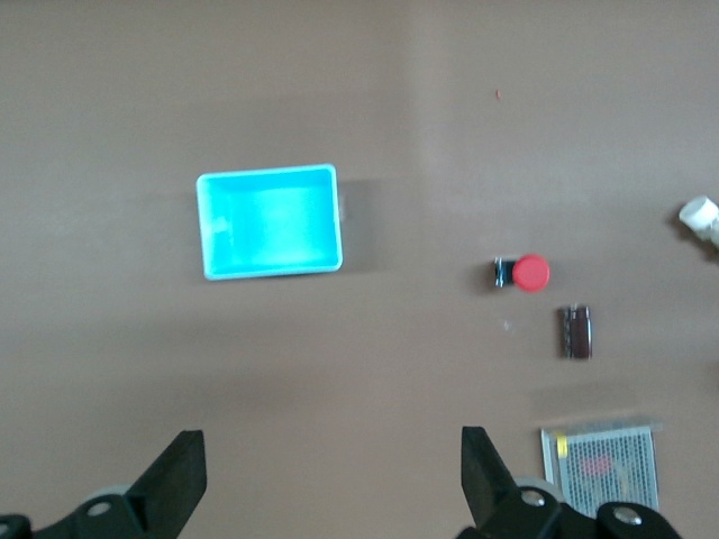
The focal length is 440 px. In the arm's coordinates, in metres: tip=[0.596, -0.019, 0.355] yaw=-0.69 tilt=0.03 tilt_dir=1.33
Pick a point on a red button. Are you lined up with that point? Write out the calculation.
Red button: at (530, 274)
Going straight down, the gripper lands at: (359, 306)
Gap right in the image ≈ 0.184 m
Gap up in the image ≈ 0.040 m
Image right, in the arm's axes = (cos(yaw), sin(yaw)) = (cos(-0.69), sin(-0.69)) = (0.771, -0.637)
Image up, in the arm's axes = (-sin(yaw), cos(yaw)) = (0.637, 0.771)
Move = gap right × image right + gap up × image up = 0.184 × (0.771, -0.637) + 0.040 × (0.637, 0.771) = (0.167, -0.086) m
Target = tip + move = (0.596, -0.019) + (0.167, -0.086) = (0.763, -0.105) m
Length of the move = √(0.167² + (-0.086)²) = 0.188 m
Lined up (within 0.02 m)? 0.188 ≥ 0.02, so no
